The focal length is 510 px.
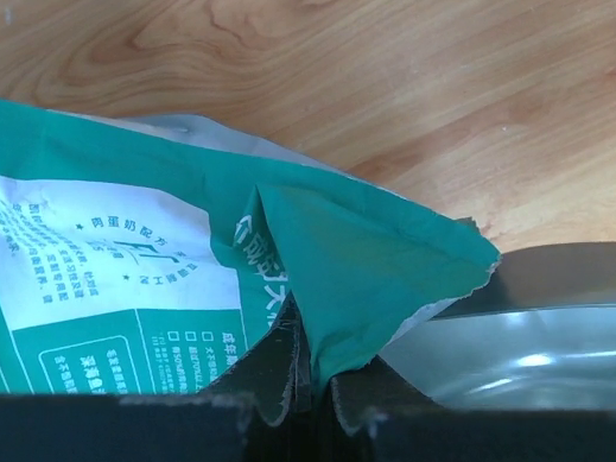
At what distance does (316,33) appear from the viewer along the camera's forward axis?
25.3 centimetres

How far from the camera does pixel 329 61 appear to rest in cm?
25.8

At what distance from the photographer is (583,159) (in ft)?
0.926

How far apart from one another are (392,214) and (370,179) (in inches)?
5.72

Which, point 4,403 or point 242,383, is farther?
point 242,383

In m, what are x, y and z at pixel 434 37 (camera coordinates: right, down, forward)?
(0.064, -0.097, 0.257)

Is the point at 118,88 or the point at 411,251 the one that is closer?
the point at 411,251

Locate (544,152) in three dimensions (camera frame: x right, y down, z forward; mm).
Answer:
(130, -43, 280)

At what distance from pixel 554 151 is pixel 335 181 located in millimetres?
189

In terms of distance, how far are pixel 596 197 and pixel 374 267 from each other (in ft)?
0.755

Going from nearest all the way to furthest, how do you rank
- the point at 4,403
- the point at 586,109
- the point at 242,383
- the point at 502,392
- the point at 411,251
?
the point at 4,403, the point at 242,383, the point at 411,251, the point at 502,392, the point at 586,109

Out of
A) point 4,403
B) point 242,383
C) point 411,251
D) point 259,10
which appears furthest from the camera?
point 259,10

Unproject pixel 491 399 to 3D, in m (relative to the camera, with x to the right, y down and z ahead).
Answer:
(0.060, 0.055, 0.164)

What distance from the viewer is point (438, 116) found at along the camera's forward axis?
27.0 cm

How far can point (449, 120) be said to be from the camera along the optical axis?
0.271 m

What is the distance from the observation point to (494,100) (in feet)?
0.882

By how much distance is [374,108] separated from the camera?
0.877ft

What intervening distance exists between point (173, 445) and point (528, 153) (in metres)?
0.285

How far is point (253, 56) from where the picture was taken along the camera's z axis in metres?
0.256

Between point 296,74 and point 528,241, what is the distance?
16.4 centimetres

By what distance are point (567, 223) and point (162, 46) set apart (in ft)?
0.795

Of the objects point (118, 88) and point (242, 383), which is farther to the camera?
point (118, 88)

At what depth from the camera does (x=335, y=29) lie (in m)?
0.253
